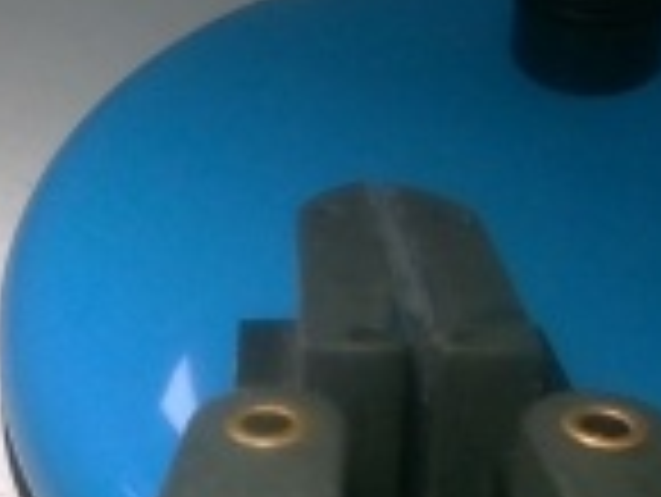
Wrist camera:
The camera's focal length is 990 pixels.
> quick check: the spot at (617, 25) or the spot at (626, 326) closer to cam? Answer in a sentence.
The spot at (626, 326) sits closer.
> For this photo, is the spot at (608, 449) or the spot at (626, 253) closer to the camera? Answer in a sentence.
The nearer one is the spot at (608, 449).
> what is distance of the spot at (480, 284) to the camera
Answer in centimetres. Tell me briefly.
8.5 cm, roughly.
